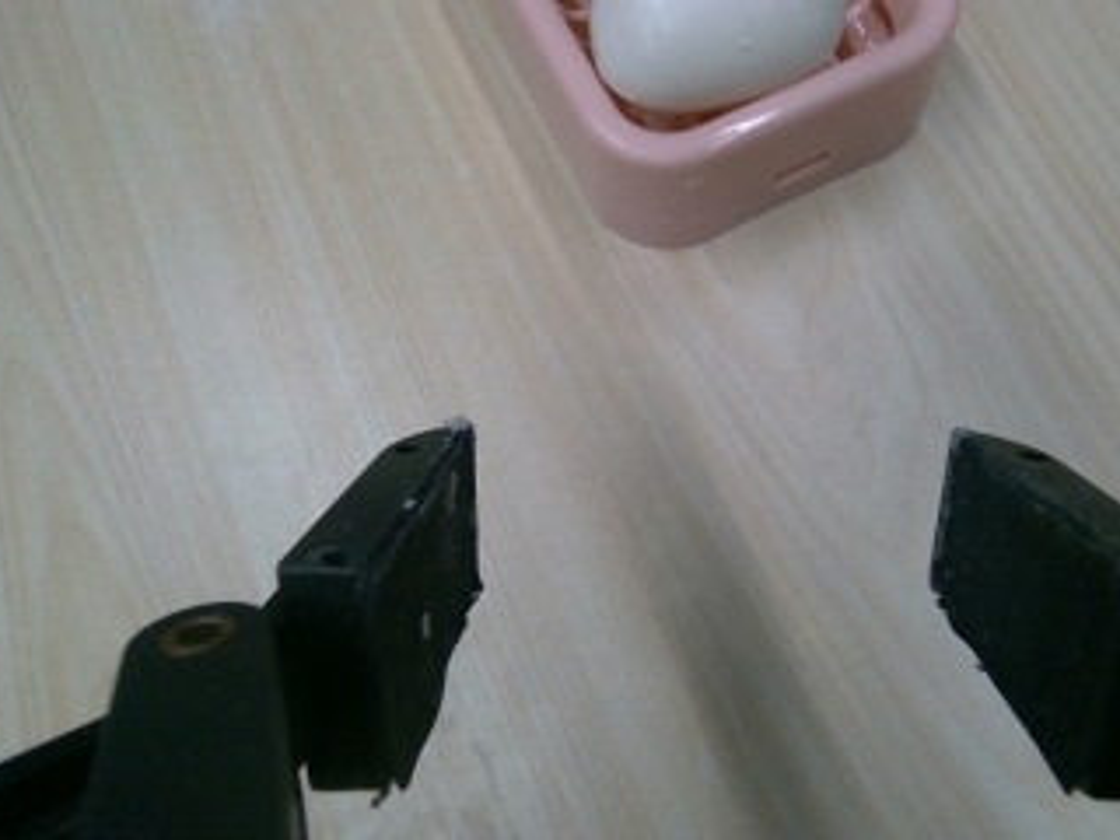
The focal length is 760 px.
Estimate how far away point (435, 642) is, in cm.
8.4
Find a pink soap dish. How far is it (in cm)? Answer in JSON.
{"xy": [680, 173], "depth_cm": 15.3}
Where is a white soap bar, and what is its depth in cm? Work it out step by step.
Pixel: (691, 54)
Edge pixels: (596, 56), (827, 56)
Size in the image = 827 - 596 = 231 px
Actual size ≈ 4.6 cm
Depth = focal length * actual size / size in the image = 760 * 4.6 / 231 = 15.1 cm
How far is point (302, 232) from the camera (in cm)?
18.6
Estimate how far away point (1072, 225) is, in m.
0.177
